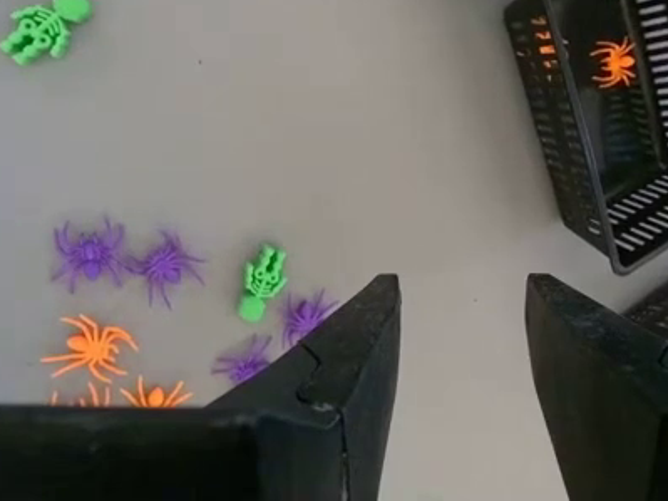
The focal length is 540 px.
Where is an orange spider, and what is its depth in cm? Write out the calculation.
Location: (618, 59)
Edge pixels: (611, 42), (615, 84)
Size in pixels = √((615 - 611)² + (84 - 42)²) = 42 px
Actual size ≈ 2.4 cm
Distance from the camera = focal length · actual size / size in pixels = 540 · 2.4 / 42 = 30.9 cm
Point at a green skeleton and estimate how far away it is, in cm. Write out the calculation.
Location: (42, 34)
Edge pixels: (3, 51), (90, 9)
Size in pixels = √((90 - 3)² + (51 - 9)²) = 97 px
Actual size ≈ 3.4 cm
Distance from the camera = focal length · actual size / size in pixels = 540 · 3.4 / 97 = 18.9 cm
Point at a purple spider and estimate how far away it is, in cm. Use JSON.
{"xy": [91, 252], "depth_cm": 22.5}
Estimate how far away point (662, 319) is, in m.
0.33
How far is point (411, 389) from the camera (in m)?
0.30
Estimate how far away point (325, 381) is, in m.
0.06
